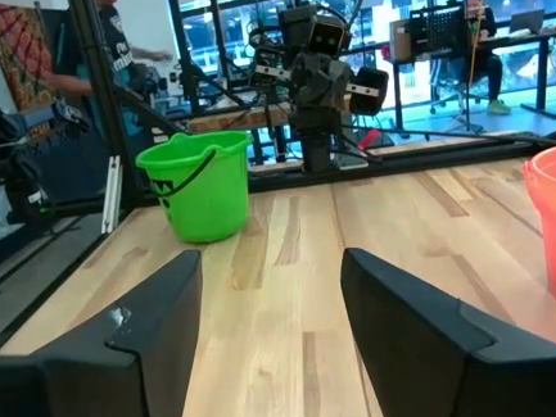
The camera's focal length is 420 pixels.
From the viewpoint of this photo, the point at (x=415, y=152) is 0.796 m away.
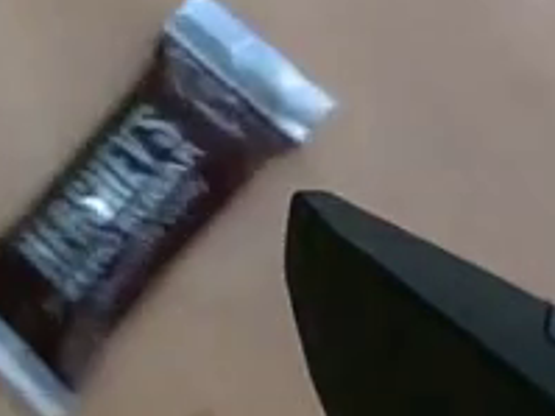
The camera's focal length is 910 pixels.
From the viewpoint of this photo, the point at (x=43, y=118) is 0.169 m away.
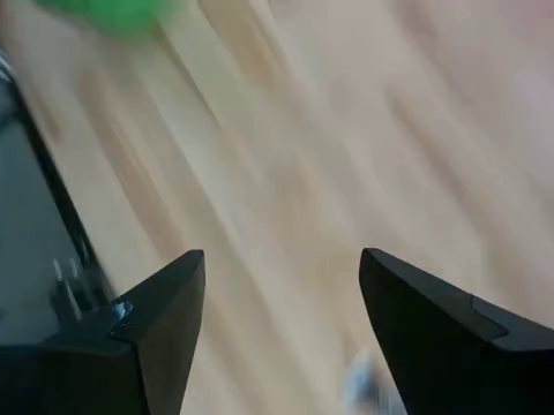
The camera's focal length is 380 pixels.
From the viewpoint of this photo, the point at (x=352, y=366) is 0.313 m away.
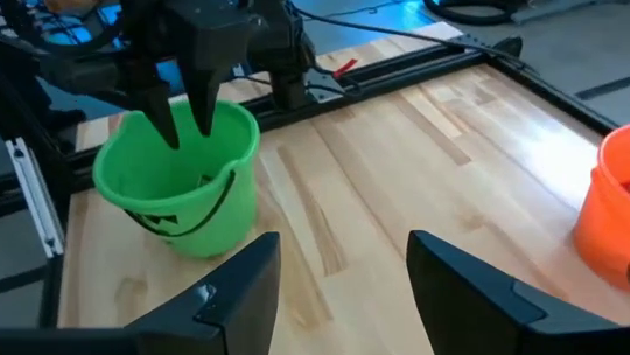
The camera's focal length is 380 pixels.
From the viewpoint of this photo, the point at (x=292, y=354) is 0.356 m away.
